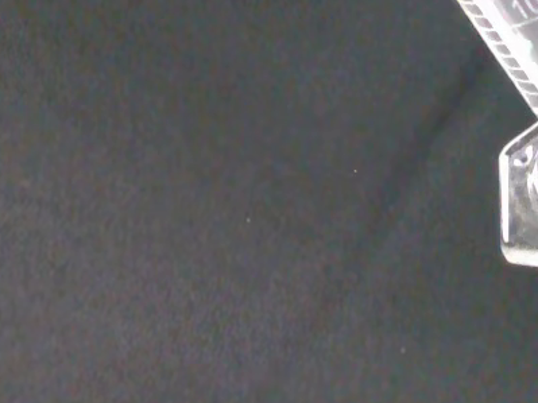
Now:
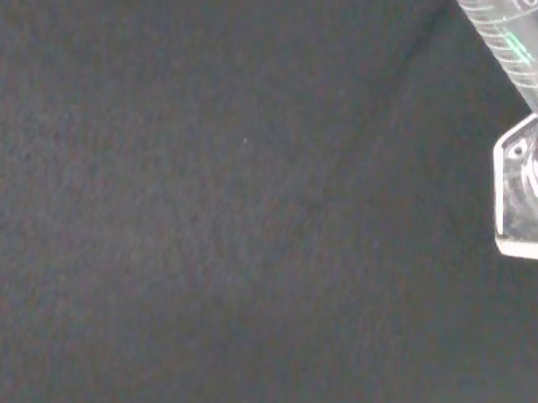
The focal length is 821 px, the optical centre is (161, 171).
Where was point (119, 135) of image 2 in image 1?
[108, 207]
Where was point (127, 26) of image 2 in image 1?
[119, 86]
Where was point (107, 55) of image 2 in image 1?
[96, 118]
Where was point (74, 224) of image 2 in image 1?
[56, 306]
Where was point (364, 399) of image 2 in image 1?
out of view
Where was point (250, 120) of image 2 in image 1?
[254, 197]
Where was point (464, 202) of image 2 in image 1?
[501, 305]
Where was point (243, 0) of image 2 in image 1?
[245, 64]
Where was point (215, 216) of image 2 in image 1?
[215, 305]
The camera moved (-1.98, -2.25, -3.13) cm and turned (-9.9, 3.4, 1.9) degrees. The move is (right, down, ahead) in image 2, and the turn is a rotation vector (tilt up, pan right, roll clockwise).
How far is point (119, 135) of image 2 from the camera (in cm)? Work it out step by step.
In image 1: (108, 207)
Lens distortion: small
Without the rotation = (108, 207) rotated by (9.9, -3.4, -1.9) degrees = (57, 67)
Shift in y = 67 - 135 = -68 px
Pixels from centre = 67 - 171 = -104 px
Depth = (focal length × move down - pixels from centre × move ahead) / shift = (821 × (-2.25) - (-104) × (-3.13)) / (-68) = (-1847.25 - 325.52) / (-68) = -2172.77 / (-68) = 32.0 cm
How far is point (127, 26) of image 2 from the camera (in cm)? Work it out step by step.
In image 1: (119, 86)
Lens distortion: small
Without the rotation = (119, 86) rotated by (9.9, -3.4, -1.9) degrees = (62, -60)
Shift in y = -60 - 26 = -86 px
Pixels from centre = -60 - 171 = -231 px
Depth = (focal length × move down - pixels from centre × move ahead) / shift = (821 × (-2.25) - (-231) × (-3.13)) / (-86) = (-1847.25 - 723.03) / (-86) = -2570.28 / (-86) = 29.9 cm
